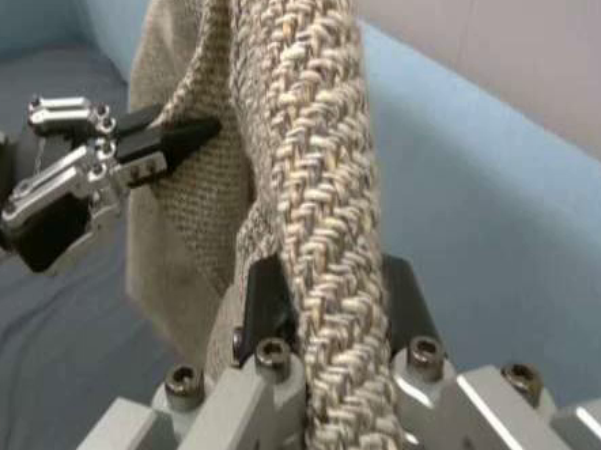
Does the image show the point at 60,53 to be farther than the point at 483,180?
Yes

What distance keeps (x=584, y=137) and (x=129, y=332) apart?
0.77m

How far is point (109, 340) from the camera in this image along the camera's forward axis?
2.593 ft

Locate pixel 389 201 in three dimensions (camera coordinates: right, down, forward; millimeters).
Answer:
(140, -27, 711)

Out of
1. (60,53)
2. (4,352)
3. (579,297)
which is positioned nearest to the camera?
(579,297)

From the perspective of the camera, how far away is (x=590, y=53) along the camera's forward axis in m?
0.59

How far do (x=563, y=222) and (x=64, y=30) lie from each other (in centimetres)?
153.4

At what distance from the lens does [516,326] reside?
0.62m

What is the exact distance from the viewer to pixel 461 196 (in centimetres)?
64.1

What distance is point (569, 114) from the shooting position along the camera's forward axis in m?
0.63

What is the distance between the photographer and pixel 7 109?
4.060ft

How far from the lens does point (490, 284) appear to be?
0.64m

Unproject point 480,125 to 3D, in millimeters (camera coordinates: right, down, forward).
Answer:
(254, -105, 643)

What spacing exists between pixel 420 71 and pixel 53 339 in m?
0.73

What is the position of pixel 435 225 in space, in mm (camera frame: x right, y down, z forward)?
(203, 0, 676)

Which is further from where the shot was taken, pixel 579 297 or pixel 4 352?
pixel 4 352

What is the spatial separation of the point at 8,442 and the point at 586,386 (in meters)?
0.88

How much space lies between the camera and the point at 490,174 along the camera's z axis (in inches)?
24.31

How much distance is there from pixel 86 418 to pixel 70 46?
111.7 centimetres

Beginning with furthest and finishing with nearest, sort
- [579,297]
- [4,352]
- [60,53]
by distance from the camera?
1. [60,53]
2. [4,352]
3. [579,297]

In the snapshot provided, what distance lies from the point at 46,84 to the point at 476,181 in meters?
1.26

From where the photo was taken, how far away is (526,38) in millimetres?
633
